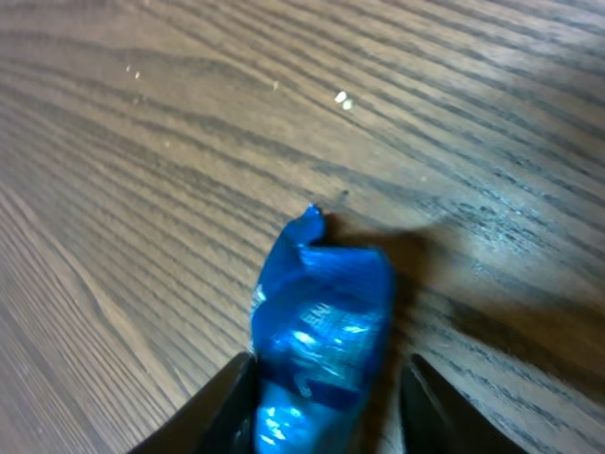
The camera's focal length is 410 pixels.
**Question:** Depth reading at pixel (373, 107)?
**Answer:** About 4.5 inches

**Question:** Please tell me the depth of pixel (256, 199) as seen from the camera.
**Answer:** About 5.5 inches

**Question:** checking depth order, pixel (97, 402) or pixel (209, 124) nearer the camera?
**Answer:** Pixel (209, 124)

**Question:** Which is the closer of the two, pixel (402, 329) or pixel (288, 378)?
**Answer:** Pixel (288, 378)

**Question:** Has pixel (469, 241) got more than 9 inches of space between it and the camera? Write 1 for yes and 0 for no.
**Answer:** 0

